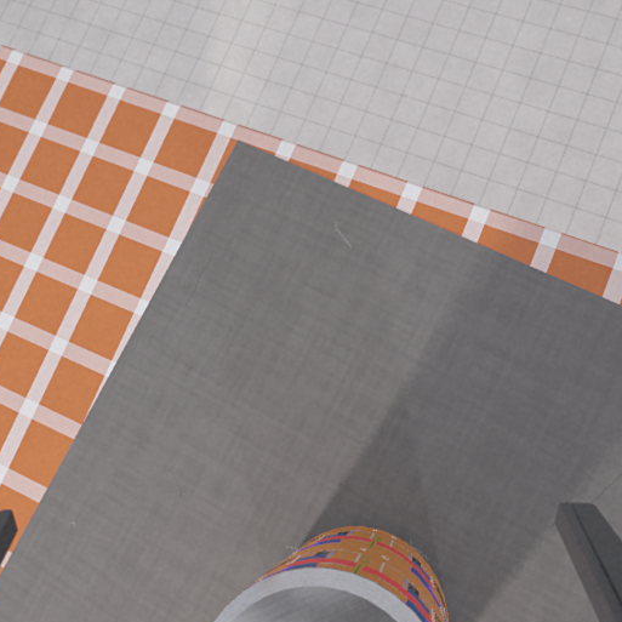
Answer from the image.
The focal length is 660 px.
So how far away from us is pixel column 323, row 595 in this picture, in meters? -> That's 0.177 m.
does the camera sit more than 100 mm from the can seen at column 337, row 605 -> yes
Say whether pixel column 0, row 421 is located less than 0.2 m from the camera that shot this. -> no
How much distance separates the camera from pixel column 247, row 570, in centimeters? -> It's about 28.9 cm away.
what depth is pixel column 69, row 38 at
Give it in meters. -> I'd estimate 1.394 m.
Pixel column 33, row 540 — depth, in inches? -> Maybe 12.2 in.
